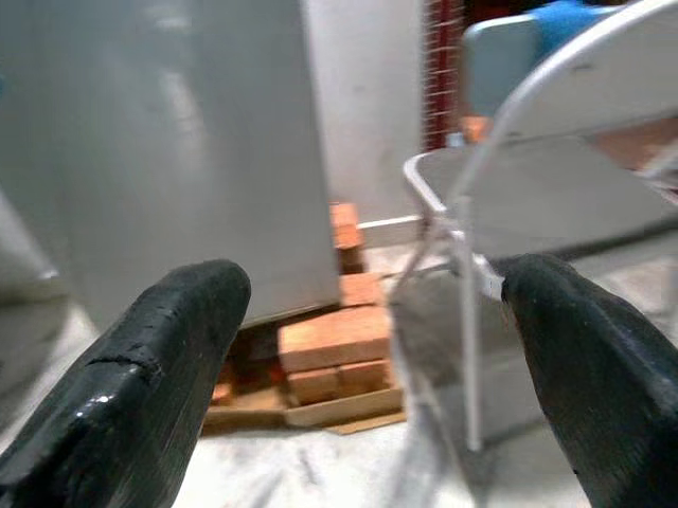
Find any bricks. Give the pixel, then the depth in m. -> (334, 339), 0.79 meters
